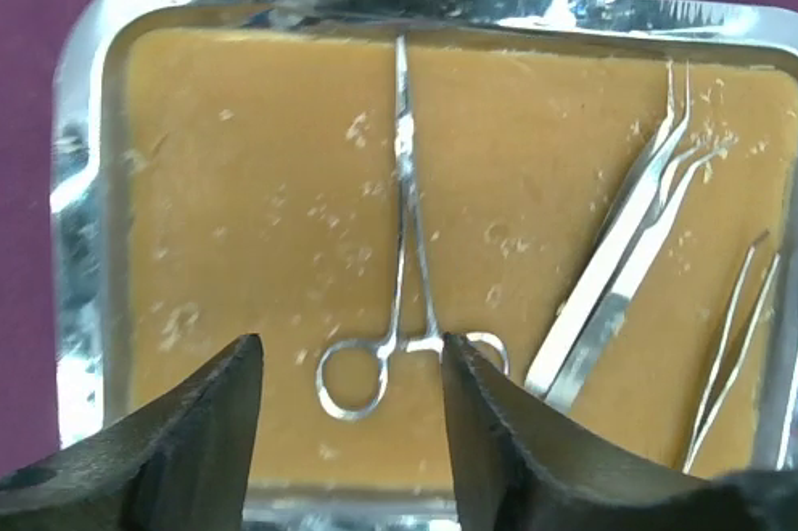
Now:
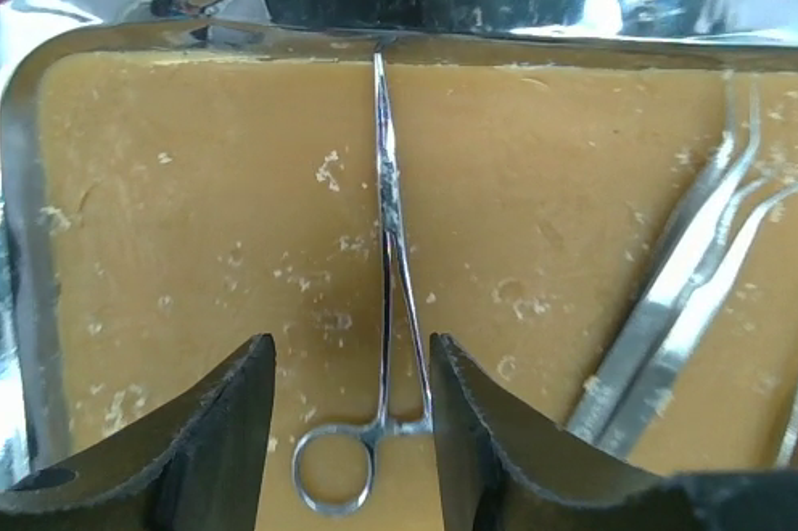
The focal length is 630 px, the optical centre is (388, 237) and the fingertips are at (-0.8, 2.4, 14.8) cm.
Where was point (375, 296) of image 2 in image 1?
[391, 232]
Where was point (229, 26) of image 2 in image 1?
[285, 11]
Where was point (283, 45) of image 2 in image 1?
[327, 28]
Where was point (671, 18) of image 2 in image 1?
[625, 17]
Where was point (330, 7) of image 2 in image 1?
out of view
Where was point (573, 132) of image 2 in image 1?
[550, 106]
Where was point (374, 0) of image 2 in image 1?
out of view
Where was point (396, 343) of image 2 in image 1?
[406, 275]
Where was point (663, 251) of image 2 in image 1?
[619, 205]
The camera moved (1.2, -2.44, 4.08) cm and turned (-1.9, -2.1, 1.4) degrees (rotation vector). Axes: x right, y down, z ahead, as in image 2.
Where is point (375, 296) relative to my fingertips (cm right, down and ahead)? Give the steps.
In image 1: (391, 232)
Lens distortion: small
With the camera's turn undone = (391, 232) rotated by (1.9, 2.1, -1.4) degrees = (414, 211)
Shift in y = 211 − 296 = -85 px
Pixels from centre = 211 − 237 = -26 px
Depth = (focal length × move down − pixels from centre × move ahead) / shift = (630 × (-2.44) − (-26) × 4.08) / (-85) = (-1537.2 − (-106.08)) / (-85) = -1431.12 / (-85) = 16.8 cm
Right of the camera = (x − centre x) × depth / focal length = (375 − 388) × 16.8 / 630 = -0.3 cm
Down from the camera = (y − centre y) × depth / focal length = (296 − 237) × 16.8 / 630 = 1.6 cm
From the fingertips = (right, down, depth) − fingertips = (-0.3, 1.6, 16.8) − (-0.8, 2.4, 14.8) = (0.5, -0.8, 2.0) cm
Is that point where the fingertips would close? no
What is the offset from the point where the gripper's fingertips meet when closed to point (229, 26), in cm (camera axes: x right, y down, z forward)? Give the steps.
In image 1: (285, 11)
Lens distortion: small
With the camera's turn undone = (285, 11) rotated by (1.9, 2.1, -1.4) degrees = (302, -9)
Shift in x = 302 − 229 = 73 px
Pixels from centre = 302 − 388 = -86 px
Depth = (focal length × move right − pixels from centre × move ahead) / shift = (630 × 1.2 − (-86) × 4.08) / 73 = (756 − (-350.88)) / 73 = 1106.88 / 73 = 15.2 cm
Right of the camera = (x − centre x) × depth / focal length = (229 − 388) × 15.2 / 630 = -3.8 cm
Down from the camera = (y − centre y) × depth / focal length = (26 − 237) × 15.2 / 630 = -5.1 cm
From the fingertips = (right, down, depth) − fingertips = (-3.8, -5.1, 15.2) − (-0.8, 2.4, 14.8) = (-3.0, -7.5, 0.4) cm
Is that point where the fingertips would close? no
